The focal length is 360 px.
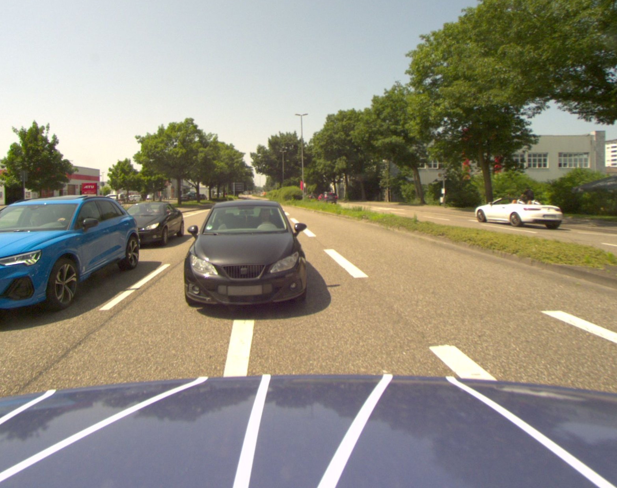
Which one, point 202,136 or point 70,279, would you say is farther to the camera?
point 202,136

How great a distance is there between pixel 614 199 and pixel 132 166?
56377 millimetres

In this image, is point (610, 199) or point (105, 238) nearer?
point (105, 238)

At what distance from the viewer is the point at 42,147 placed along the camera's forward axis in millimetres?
30652

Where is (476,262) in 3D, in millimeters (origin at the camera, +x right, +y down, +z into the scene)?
(3602, 352, 8545)

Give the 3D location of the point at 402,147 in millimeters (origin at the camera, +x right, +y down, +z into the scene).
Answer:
(9746, -10380, 38708)

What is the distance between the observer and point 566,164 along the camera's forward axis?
247 feet

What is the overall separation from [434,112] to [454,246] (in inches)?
715

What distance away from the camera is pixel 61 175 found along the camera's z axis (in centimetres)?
3134

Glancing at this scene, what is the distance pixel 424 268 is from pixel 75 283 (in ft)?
21.4

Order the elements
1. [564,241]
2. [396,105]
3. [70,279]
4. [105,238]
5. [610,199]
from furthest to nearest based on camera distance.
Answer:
[396,105]
[610,199]
[564,241]
[105,238]
[70,279]

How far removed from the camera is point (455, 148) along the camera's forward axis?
31.6 metres

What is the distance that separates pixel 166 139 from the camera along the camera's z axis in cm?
3728

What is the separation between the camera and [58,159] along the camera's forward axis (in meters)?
31.0

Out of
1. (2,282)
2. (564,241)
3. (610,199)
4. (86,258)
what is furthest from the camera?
(610,199)

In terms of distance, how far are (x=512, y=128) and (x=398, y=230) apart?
17.4 meters

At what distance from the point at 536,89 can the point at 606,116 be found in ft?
11.0

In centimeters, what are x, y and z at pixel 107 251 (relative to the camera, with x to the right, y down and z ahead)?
(-367, 14, 617)

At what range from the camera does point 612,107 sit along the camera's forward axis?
18.0 m

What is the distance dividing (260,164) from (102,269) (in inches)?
2722

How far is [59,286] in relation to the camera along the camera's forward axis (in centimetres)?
476

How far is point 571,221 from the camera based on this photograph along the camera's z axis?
14.9 m

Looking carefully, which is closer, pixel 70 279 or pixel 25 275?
pixel 25 275
